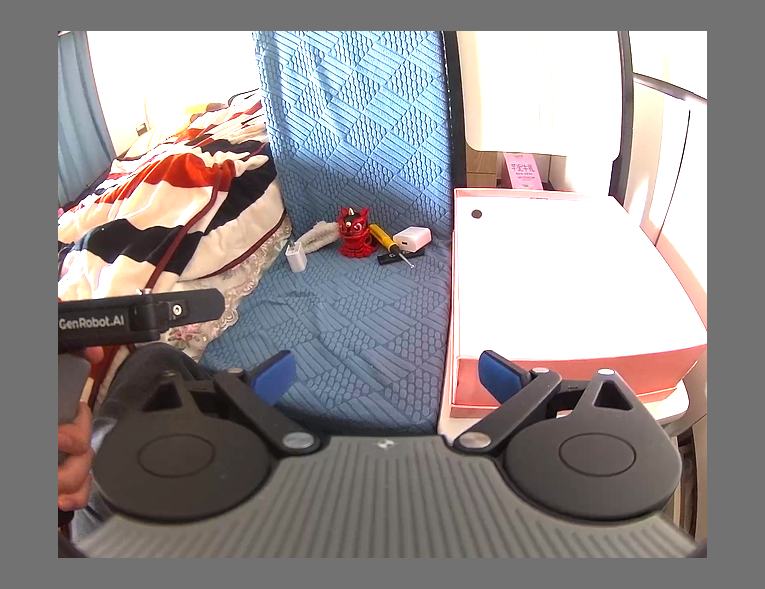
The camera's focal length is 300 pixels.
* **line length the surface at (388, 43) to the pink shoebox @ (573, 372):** 52.4 cm
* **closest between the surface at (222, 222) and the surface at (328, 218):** the surface at (222, 222)
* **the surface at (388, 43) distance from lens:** 38.4 cm
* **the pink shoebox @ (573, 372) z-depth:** 22.0 cm
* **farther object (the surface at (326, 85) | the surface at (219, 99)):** the surface at (219, 99)
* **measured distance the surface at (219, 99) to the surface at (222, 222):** 145.4 cm
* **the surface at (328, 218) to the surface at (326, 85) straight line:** 27.7 cm
